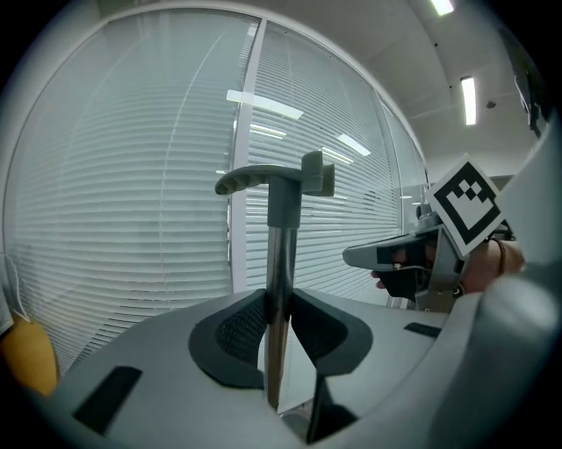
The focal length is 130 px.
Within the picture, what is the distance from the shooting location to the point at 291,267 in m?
0.090

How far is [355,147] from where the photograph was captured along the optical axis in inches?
18.64

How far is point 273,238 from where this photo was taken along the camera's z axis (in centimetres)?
8.4

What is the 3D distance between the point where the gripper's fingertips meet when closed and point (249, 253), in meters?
0.195

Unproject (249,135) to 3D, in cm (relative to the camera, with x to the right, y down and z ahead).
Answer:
(-7.4, -21.7, 28.2)

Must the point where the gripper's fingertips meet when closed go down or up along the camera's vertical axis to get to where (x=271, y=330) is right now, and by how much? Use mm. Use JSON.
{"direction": "down", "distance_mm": 36}

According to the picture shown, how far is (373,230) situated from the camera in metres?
0.524

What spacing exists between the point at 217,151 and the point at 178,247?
0.717 ft

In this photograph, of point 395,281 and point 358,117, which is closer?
point 395,281

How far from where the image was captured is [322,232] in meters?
0.387

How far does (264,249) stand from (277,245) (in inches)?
9.05

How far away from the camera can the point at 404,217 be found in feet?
2.259

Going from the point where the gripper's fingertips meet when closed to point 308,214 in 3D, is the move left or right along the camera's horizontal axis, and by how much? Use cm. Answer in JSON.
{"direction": "right", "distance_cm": 7.1}

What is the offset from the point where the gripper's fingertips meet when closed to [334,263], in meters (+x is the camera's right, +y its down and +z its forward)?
(0.170, 0.076, 0.301)

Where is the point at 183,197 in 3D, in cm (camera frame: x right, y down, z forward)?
(-19.3, -5.3, 22.6)

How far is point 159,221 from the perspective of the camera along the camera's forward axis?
0.205 meters

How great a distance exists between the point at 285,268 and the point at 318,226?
0.311 m

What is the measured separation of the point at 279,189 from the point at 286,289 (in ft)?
0.231

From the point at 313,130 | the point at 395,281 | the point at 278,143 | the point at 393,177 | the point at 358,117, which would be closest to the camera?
the point at 395,281

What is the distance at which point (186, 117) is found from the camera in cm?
21.7

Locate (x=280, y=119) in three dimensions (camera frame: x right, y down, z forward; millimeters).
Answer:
(1, -303, 323)

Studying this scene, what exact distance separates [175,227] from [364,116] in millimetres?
979

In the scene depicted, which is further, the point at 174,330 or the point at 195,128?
the point at 195,128

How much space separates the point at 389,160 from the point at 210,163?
968 mm

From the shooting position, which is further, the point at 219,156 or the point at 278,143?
the point at 278,143

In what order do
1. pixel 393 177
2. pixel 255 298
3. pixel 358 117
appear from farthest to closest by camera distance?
pixel 393 177 → pixel 358 117 → pixel 255 298

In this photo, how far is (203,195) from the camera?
244 millimetres
